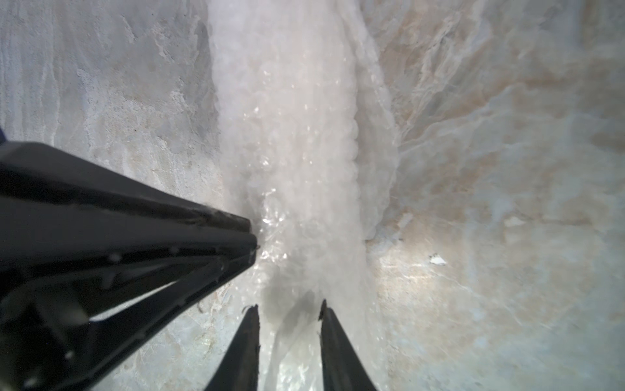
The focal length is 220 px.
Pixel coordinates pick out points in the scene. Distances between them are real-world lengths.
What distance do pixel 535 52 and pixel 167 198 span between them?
0.185 metres

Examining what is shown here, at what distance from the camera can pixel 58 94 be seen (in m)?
0.242

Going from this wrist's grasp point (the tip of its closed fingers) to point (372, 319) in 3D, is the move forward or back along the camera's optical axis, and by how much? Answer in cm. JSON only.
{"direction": "forward", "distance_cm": 6.3}

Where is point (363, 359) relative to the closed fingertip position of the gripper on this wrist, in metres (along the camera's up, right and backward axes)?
(-0.060, 0.045, -0.063)

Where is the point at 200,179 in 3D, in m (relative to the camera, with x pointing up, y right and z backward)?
(0.013, -0.088, -0.193)

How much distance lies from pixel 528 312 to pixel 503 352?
0.028 meters

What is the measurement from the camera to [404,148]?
136mm

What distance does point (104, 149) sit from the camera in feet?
0.755

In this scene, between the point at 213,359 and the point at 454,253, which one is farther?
the point at 213,359

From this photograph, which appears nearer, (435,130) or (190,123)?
(435,130)

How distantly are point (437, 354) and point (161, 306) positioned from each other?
0.171m

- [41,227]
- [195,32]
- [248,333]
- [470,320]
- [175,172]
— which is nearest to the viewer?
[41,227]

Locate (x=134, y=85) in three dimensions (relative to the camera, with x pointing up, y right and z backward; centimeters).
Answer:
(9.6, -15.4, -20.3)

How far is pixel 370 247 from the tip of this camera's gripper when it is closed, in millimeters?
76

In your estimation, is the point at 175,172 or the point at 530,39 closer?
the point at 530,39

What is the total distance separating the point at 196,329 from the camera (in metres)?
0.220

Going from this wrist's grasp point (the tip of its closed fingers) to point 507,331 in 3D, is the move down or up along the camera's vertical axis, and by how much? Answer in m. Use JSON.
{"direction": "down", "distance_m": 0.026}

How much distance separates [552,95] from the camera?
0.110 meters

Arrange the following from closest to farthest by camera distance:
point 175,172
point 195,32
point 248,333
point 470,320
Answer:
1. point 248,333
2. point 470,320
3. point 195,32
4. point 175,172

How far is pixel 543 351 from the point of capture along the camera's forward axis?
0.128m

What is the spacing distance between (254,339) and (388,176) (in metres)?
0.112

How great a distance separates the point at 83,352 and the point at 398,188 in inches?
6.24

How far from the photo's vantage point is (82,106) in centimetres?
23.2

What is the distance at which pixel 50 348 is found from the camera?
6.4 centimetres

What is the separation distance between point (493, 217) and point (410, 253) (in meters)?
0.049

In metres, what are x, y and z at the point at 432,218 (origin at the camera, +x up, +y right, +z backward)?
(-0.013, 0.082, -0.136)

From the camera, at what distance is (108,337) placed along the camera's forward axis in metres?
0.074
